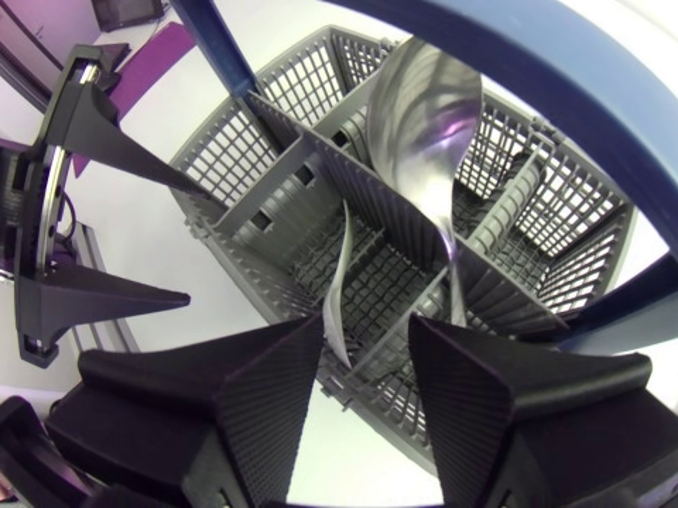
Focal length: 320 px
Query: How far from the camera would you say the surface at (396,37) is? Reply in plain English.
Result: 31.9cm, roughly.
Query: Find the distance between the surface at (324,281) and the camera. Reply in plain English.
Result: 25.2cm, roughly.
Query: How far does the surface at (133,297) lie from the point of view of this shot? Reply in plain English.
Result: Around 12.2cm.
